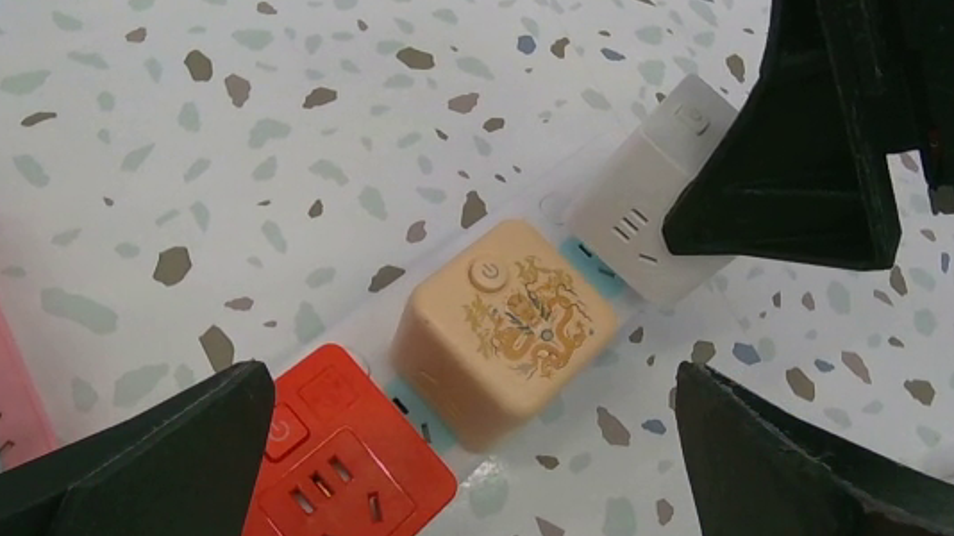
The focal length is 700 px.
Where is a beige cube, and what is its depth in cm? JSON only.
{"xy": [495, 331], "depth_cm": 22.4}
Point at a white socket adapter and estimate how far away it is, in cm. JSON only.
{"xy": [619, 215], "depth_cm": 26.6}
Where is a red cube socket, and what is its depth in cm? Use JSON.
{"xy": [352, 483], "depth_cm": 19.0}
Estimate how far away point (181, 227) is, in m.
0.30
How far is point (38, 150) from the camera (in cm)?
30.3
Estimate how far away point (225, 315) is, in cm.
29.3
